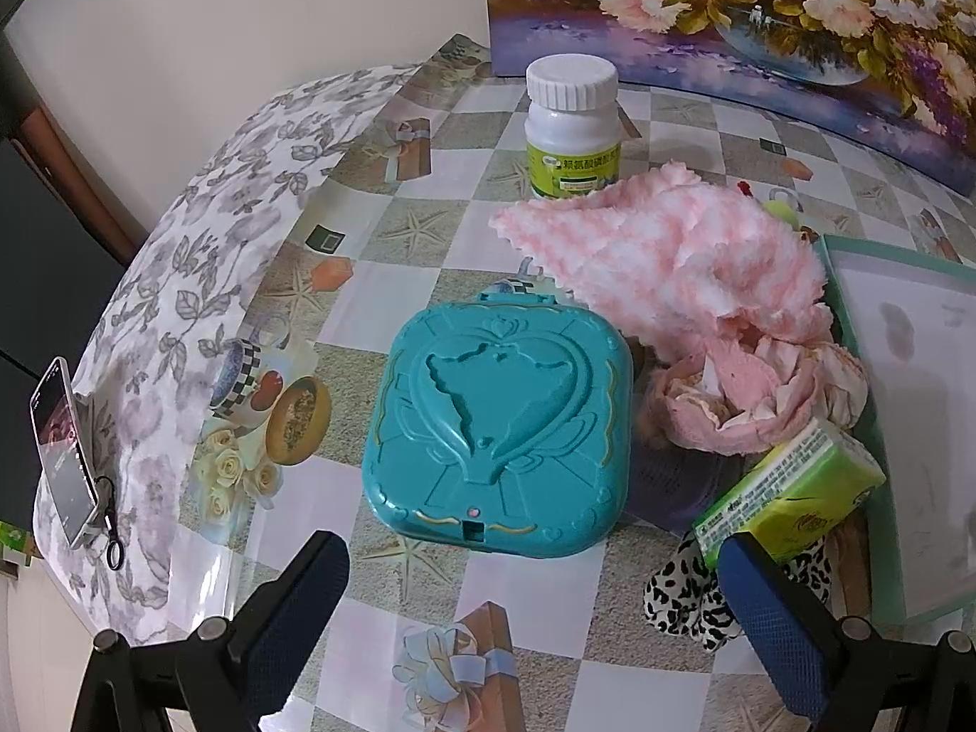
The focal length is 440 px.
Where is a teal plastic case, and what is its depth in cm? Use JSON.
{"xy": [498, 439], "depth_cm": 12.2}
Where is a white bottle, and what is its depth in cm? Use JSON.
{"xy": [573, 129], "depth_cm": 20.4}
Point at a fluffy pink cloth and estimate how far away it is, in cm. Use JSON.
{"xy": [656, 228], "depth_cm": 19.0}
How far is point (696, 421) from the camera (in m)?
0.14
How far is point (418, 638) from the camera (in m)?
0.18
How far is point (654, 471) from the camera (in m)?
0.17
